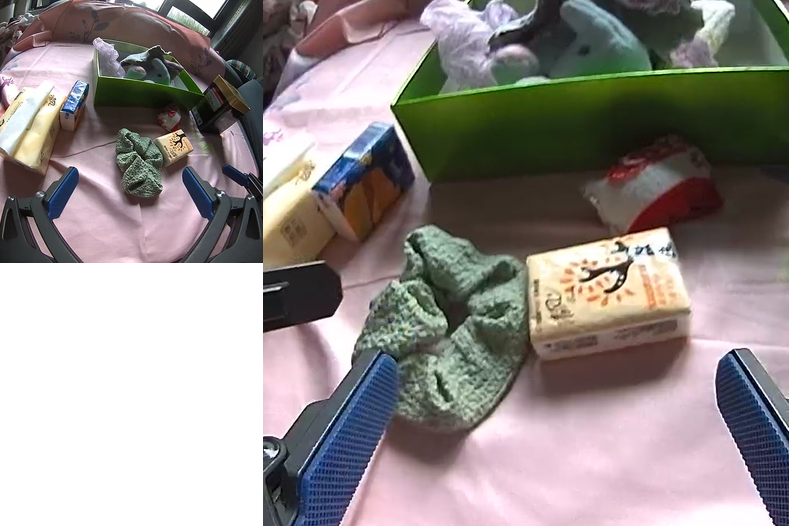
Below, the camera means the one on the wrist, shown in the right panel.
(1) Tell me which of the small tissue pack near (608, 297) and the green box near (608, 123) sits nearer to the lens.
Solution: the small tissue pack
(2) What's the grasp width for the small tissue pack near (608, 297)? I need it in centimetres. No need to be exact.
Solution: 7 centimetres
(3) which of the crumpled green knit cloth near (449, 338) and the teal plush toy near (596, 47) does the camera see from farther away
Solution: the teal plush toy
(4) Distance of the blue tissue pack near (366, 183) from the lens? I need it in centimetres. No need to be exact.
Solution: 30 centimetres
